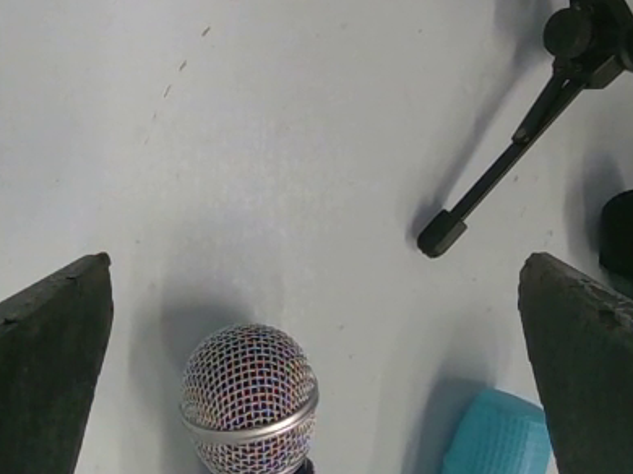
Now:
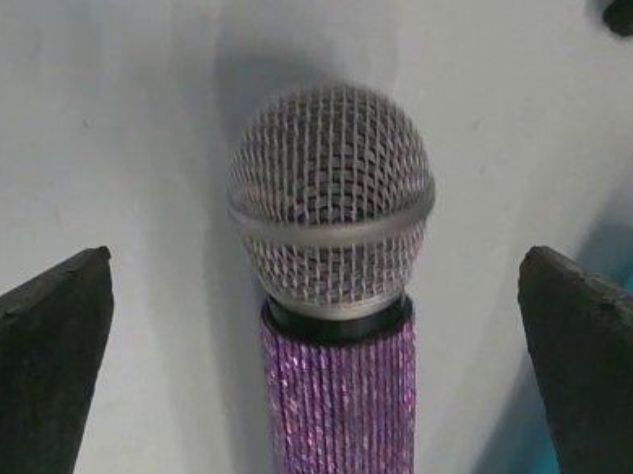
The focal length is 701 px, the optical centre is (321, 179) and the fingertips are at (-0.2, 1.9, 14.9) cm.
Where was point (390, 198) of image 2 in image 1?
[290, 403]
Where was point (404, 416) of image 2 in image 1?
out of view
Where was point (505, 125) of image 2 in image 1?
[362, 323]
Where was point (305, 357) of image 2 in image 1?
out of view
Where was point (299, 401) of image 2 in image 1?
out of view
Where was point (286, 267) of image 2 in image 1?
[226, 457]
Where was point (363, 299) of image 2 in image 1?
[279, 470]
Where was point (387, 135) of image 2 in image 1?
[283, 359]
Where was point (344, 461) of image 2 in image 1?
out of view
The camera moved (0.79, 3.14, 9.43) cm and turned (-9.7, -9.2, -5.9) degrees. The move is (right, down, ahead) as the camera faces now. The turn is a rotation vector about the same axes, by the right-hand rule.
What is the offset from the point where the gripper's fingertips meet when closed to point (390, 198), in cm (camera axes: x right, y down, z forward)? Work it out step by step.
Same point in image 1: (290, 403)
Lens distortion: small
Without the rotation = (290, 403) rotated by (9.7, 9.2, 5.9) degrees = (386, 280)
Parallax in y = 280 - 198 = 82 px
Pixels from centre = 280 - 179 = 101 px
Depth = (focal length · move down - pixels from centre · move ahead) / parallax = (701 · 3.14 - 101 · 9.43) / 82 = (2201.14 - 952.43) / 82 = 1248.71 / 82 = 15.2 cm
Right of the camera = (x - centre x) · depth / focal length = (390 - 321) · 15.2 / 701 = 1.5 cm
Down from the camera = (y - centre y) · depth / focal length = (198 - 179) · 15.2 / 701 = 0.4 cm
From the fingertips = (right, down, depth) - fingertips = (1.5, 0.4, 15.2) - (-0.2, 1.9, 14.9) = (1.7, -1.5, 0.3) cm
Between the fingers? maybe
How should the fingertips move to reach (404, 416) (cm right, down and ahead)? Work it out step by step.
Same point in image 1: out of view, so can't triangulate
Estimated depth ≈ 18.4 cm
Right of the camera = (x - centre x) · depth / focal length = (404 - 321) · 18.4 / 701 = 2.2 cm
Down from the camera = (y - centre y) · depth / focal length = (416 - 179) · 18.4 / 701 = 6.2 cm
From the fingertips = (right, down, depth) - fingertips = (2.2, 6.2, 18.4) - (-0.2, 1.9, 14.9) = (2.4, 4.3, 3.5) cm
Between the fingers? no
